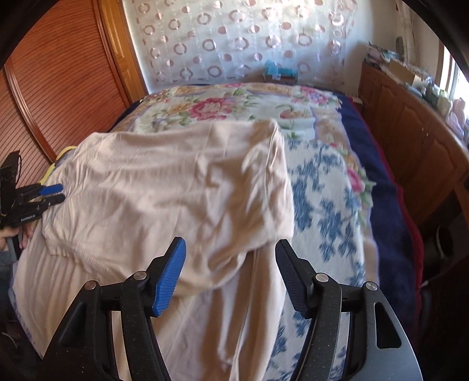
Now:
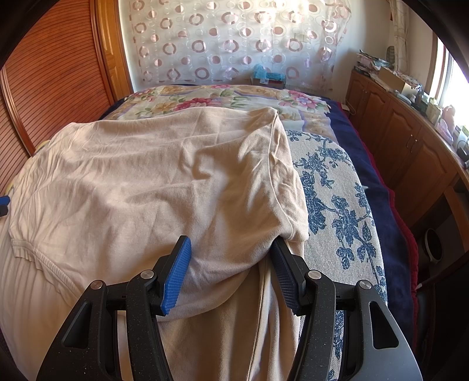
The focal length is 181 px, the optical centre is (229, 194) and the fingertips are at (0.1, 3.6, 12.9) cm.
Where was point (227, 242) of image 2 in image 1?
[230, 238]
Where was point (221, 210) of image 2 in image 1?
[227, 213]
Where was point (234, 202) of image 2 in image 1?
[237, 206]
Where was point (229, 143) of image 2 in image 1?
[234, 157]
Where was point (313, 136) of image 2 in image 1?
[310, 144]
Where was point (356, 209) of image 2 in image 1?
[341, 211]
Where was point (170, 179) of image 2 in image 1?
[188, 188]
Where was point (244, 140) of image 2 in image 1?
[247, 154]
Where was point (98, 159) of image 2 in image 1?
[125, 170]
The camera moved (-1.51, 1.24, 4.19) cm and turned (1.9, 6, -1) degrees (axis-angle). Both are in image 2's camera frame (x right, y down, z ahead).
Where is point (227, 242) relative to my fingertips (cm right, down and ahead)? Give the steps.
In image 1: (230, 238)
Lens distortion: small
Corrected for the turn = (230, 238) rotated by (-1.9, -6, 1) degrees = (210, 245)
Disparity in x = 210 - 227 = -17 px
Pixels from centre = 210 - 229 = -19 px
Depth = (focal length * move right - pixels from centre * move ahead) / disparity = (181 * (-1.51) - (-19) * 4.19) / (-17) = (-273.31 - (-79.61)) / (-17) = -193.7 / (-17) = 11.4 cm
Right of the camera = (x - centre x) * depth / focal length = (227 - 229) * 11.4 / 181 = -0.1 cm
Down from the camera = (y - centre y) * depth / focal length = (242 - 194) * 11.4 / 181 = 3.0 cm
From the fingertips = (right, down, depth) - fingertips = (-0.1, 3.0, 11.4) - (0.1, 3.6, 12.9) = (-0.2, -0.6, -1.5) cm
Would closing now pinch that exact spot? yes
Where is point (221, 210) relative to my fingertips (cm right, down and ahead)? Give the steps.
In image 1: (227, 213)
Lens distortion: small
Corrected for the turn = (227, 213) rotated by (-1.9, -6, 1) degrees = (208, 219)
Disparity in x = 208 - 221 = -13 px
Pixels from centre = 208 - 229 = -21 px
Depth = (focal length * move right - pixels from centre * move ahead) / disparity = (181 * (-1.51) - (-21) * 4.19) / (-13) = (-273.31 - (-87.99)) / (-13) = -185.32 / (-13) = 14.3 cm
Right of the camera = (x - centre x) * depth / focal length = (221 - 229) * 14.3 / 181 = -0.6 cm
Down from the camera = (y - centre y) * depth / focal length = (210 - 194) * 14.3 / 181 = 1.3 cm
From the fingertips = (right, down, depth) - fingertips = (-0.6, 1.3, 14.3) - (0.1, 3.6, 12.9) = (-0.7, -2.3, 1.4) cm
Would closing now pinch that exact spot? no
